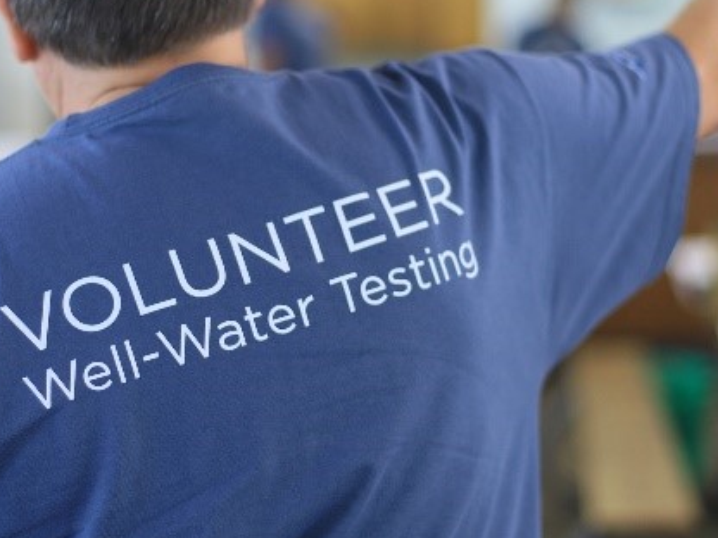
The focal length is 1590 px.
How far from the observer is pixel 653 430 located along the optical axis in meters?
4.93

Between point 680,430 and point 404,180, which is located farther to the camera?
point 680,430

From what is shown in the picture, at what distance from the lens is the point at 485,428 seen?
1.25 metres

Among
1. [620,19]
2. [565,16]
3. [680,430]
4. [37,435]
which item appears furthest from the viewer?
[620,19]

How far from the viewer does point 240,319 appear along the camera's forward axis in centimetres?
115

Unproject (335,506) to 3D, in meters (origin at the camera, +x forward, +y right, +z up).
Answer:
(1.17, -0.02, -0.17)

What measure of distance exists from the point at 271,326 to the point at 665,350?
655 cm

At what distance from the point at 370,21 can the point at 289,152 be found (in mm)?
10243

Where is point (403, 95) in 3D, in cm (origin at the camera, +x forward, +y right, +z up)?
(128, 4, 14)

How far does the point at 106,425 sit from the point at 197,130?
228 millimetres

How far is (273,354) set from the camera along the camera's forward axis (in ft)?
3.80

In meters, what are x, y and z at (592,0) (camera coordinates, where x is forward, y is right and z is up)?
(10.05, 1.48, 1.70)

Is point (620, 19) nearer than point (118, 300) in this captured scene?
No

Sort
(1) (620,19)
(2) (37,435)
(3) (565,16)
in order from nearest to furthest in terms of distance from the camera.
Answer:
(2) (37,435)
(3) (565,16)
(1) (620,19)

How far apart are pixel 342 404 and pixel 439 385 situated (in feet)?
0.27

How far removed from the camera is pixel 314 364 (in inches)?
46.0

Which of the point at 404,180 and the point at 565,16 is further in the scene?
the point at 565,16

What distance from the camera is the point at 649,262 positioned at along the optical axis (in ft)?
4.81

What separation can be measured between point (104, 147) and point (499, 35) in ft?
30.2

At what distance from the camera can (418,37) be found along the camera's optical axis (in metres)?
11.4

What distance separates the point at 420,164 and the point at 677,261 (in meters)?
3.65

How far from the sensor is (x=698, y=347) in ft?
25.1

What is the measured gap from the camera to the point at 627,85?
1.41m
